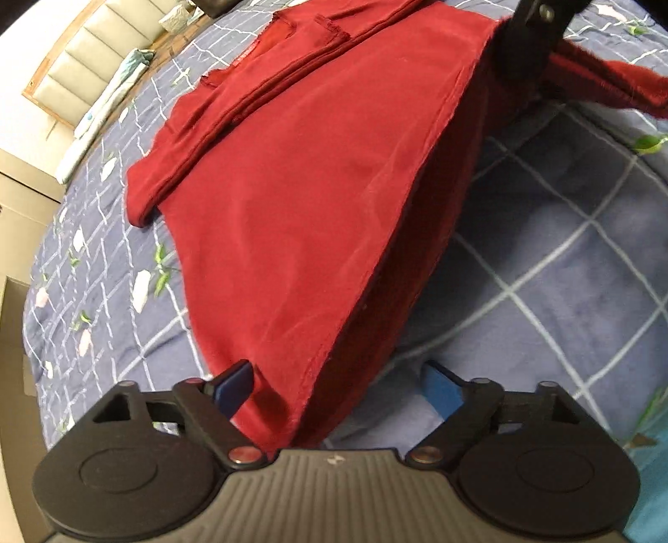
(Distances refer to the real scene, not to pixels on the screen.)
how far point x=427, y=316 from point x=480, y=191

around 0.081 m

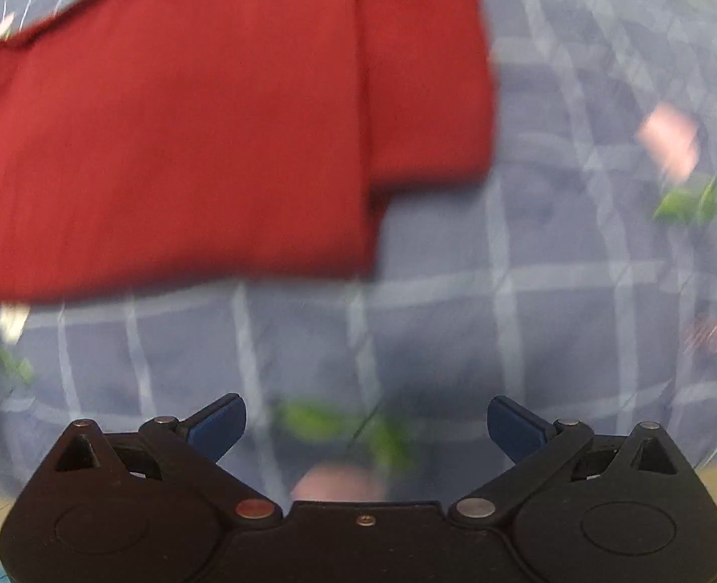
how far point x=480, y=364 from point x=463, y=164

around 0.090 m

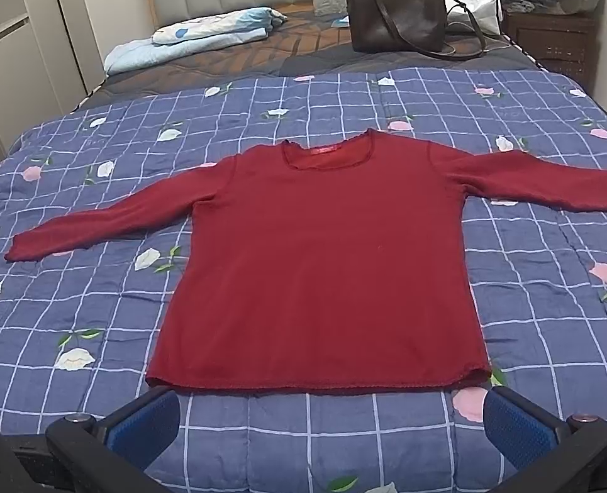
how far point x=331, y=388 from point x=482, y=27

around 1.325 m

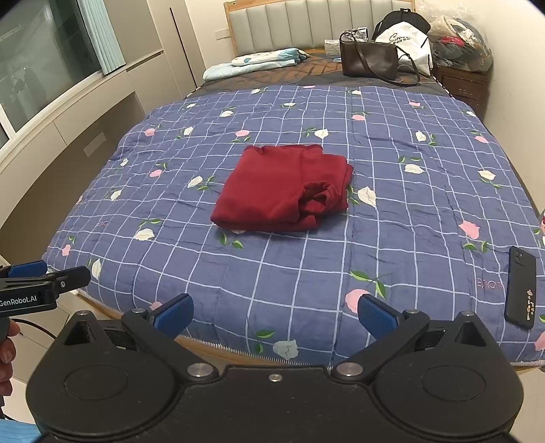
how far point x=165, y=240 from point x=456, y=77

around 2.104 m

